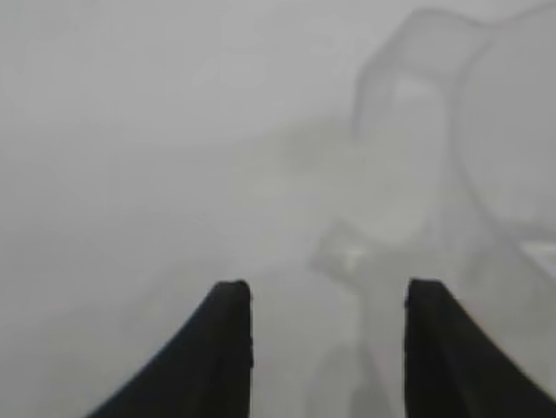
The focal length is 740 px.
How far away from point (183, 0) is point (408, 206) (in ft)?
0.37

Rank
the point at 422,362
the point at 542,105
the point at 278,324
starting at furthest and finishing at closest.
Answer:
the point at 542,105
the point at 278,324
the point at 422,362

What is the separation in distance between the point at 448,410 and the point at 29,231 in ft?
0.45

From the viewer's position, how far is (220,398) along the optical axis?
0.10 metres

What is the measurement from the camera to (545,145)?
0.21m

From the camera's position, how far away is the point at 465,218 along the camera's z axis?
0.650 ft

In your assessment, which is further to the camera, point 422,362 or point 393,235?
point 393,235

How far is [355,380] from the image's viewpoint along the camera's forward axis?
170mm

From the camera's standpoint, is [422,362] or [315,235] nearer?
[422,362]

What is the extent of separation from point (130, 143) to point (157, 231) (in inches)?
1.32

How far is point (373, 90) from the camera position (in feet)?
0.75

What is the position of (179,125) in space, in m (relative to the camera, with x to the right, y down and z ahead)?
(-0.029, -0.025, 0.221)

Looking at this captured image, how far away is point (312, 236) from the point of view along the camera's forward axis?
0.20 meters

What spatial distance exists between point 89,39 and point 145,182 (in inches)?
2.60

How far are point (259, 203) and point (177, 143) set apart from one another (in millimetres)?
33

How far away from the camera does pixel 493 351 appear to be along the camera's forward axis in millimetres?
97

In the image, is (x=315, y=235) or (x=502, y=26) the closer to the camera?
(x=315, y=235)

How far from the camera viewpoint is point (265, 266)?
190 mm

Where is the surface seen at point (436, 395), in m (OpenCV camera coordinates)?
(0.021, 0.025, 0.099)

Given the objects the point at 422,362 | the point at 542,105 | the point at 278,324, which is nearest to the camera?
the point at 422,362

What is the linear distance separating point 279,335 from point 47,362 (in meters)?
0.05

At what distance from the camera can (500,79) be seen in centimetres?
23.1

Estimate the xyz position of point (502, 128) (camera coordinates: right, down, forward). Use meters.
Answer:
(0.068, -0.024, 0.218)
